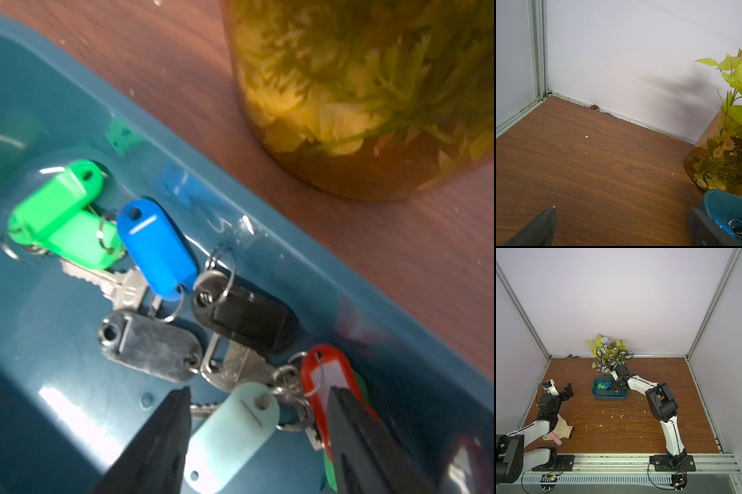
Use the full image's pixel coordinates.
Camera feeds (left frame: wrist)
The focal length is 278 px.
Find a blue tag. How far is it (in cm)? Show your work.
Location: (156, 248)
Opposite edges: (130, 202), (184, 291)
Size in pixels = √((184 - 130)² + (291 - 202)²) = 104 px
Actual size ≈ 4.6 cm
Distance = focal length · actual size / size in pixels = 278 · 4.6 / 104 = 12.3 cm
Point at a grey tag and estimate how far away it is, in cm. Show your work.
Location: (148, 342)
Opposite edges: (99, 328), (200, 363)
Size in pixels = √((200 - 99)² + (363 - 328)²) = 107 px
Actual size ≈ 4.8 cm
Distance = focal length · actual size / size in pixels = 278 · 4.8 / 107 = 12.5 cm
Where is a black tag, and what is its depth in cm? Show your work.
Location: (246, 316)
Opposite edges: (195, 286), (293, 340)
Size in pixels = √((293 - 195)² + (340 - 286)²) = 112 px
Actual size ≈ 5.0 cm
Distance = focal length · actual size / size in pixels = 278 · 5.0 / 112 = 12.4 cm
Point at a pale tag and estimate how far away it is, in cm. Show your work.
Location: (233, 432)
Opposite edges: (208, 417), (251, 457)
Size in pixels = √((251 - 208)² + (457 - 417)²) = 59 px
Actual size ≈ 2.3 cm
Distance = focal length · actual size / size in pixels = 278 · 2.3 / 59 = 10.8 cm
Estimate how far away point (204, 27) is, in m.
0.16
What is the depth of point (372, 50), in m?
0.08
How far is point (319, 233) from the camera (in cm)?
14.1
